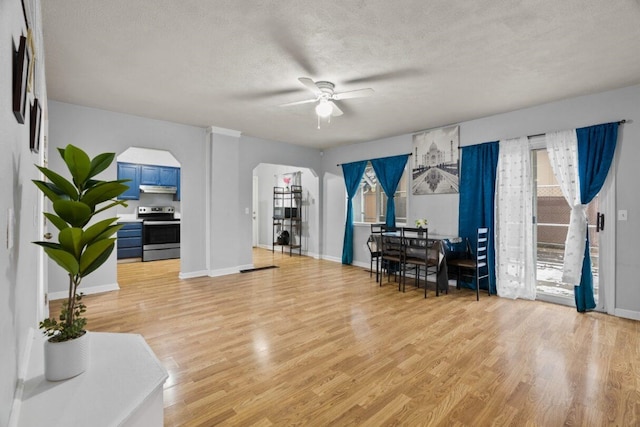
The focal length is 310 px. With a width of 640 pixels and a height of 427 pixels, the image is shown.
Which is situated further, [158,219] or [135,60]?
[158,219]

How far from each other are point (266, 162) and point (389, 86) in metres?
3.48

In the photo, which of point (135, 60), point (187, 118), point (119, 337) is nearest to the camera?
point (119, 337)

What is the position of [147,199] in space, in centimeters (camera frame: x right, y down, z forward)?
(-431, -35, 770)

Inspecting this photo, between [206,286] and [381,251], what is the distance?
112 inches

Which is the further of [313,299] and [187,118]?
[187,118]

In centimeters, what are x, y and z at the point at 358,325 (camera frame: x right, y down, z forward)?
(41, 118, 325)

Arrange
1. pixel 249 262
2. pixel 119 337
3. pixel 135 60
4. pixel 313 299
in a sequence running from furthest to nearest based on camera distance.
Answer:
pixel 249 262
pixel 313 299
pixel 135 60
pixel 119 337

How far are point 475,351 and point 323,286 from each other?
8.26 feet

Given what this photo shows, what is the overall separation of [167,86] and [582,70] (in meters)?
4.47

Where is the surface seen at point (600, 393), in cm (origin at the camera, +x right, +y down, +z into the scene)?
(191, 123, 210)

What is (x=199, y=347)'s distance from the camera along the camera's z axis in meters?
2.73

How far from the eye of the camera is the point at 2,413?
2.82 ft

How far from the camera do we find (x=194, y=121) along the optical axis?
16.8 feet

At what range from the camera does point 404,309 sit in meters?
3.77

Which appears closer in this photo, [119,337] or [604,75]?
[119,337]

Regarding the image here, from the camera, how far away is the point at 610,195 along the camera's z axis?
142 inches

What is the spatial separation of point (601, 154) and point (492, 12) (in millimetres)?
2645

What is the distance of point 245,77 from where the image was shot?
334 centimetres

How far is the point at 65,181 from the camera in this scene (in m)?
1.23

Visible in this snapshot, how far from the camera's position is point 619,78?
3287mm

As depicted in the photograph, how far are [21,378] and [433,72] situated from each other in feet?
12.2

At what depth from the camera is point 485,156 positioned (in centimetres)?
462
